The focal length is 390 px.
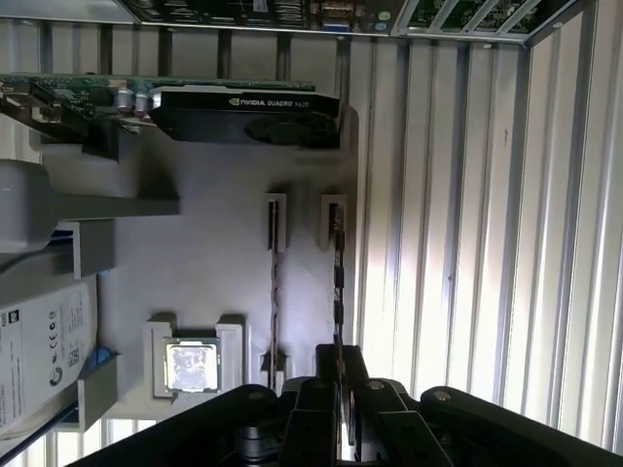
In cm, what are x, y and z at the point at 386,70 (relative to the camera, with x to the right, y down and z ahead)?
(4.9, -10.8, 24.8)

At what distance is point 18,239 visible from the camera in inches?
4.67

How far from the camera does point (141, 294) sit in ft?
0.839

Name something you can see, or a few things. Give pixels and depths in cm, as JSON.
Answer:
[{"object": "graphics card", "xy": [244, 116], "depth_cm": 18.0}]

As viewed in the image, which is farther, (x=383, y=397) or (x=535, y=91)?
(x=535, y=91)

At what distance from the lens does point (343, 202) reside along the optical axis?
24.7cm

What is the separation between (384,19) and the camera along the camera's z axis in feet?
0.714

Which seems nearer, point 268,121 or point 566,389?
point 268,121

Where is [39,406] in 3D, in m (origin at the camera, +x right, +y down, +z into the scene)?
(-0.146, 0.090, 0.204)

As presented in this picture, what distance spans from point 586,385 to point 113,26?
40.5cm

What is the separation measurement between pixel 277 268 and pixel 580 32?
0.249m

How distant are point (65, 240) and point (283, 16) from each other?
18.3 centimetres

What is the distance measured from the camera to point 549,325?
265 mm

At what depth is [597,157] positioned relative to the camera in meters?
0.255

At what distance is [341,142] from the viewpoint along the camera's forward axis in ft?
0.815

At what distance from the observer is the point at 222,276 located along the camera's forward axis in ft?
0.834

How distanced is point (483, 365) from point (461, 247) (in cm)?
8.5

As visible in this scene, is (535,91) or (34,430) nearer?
(34,430)
